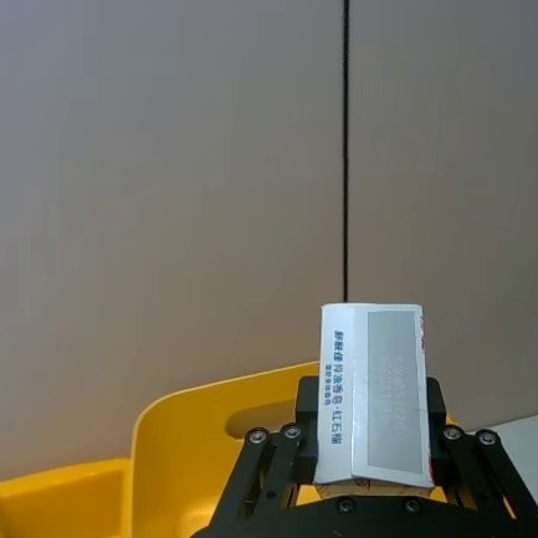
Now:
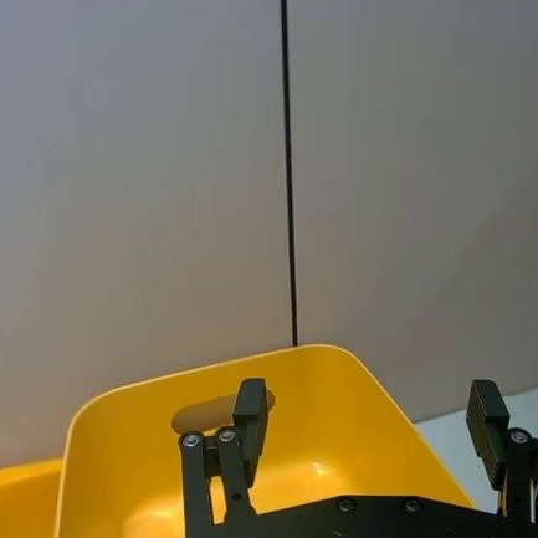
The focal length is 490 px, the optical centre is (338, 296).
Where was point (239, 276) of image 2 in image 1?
[294, 286]
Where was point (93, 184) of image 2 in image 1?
[164, 199]
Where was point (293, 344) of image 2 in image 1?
hidden
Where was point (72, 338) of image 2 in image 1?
[138, 343]
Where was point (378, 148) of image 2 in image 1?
[431, 163]
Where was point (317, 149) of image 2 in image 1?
[372, 165]
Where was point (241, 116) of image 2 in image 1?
[302, 134]
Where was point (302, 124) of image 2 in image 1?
[359, 142]
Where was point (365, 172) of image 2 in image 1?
[418, 186]
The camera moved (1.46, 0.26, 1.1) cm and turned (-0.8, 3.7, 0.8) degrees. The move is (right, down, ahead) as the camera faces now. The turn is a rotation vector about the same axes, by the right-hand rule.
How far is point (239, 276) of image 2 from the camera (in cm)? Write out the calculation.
Match in image 1: (294, 286)
Lens distortion: small
Without the rotation = (294, 286) rotated by (0.8, -3.7, -0.8) degrees = (262, 280)
Disparity in x = 262 - 239 = 23 px
Pixels from centre = 262 - 338 = -76 px
Depth = (focal length * move right - pixels from centre * move ahead) / disparity = (490 * 1.46 - (-76) * 1.1) / 23 = (715.4 - (-83.6)) / 23 = 799 / 23 = 34.7 cm
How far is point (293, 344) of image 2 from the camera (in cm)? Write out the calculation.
Match in image 1: hidden, so can't triangulate
Depth by eye: about 39.1 cm
